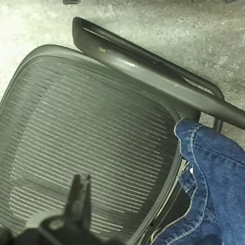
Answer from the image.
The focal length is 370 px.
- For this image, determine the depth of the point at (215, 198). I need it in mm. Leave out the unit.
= 538
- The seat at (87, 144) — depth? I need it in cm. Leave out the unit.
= 90.2
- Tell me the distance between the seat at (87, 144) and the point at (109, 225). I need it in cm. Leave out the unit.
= 22.8
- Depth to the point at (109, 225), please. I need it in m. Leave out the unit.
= 0.954
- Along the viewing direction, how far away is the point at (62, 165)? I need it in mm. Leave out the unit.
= 916
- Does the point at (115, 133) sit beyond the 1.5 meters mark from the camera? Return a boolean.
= False
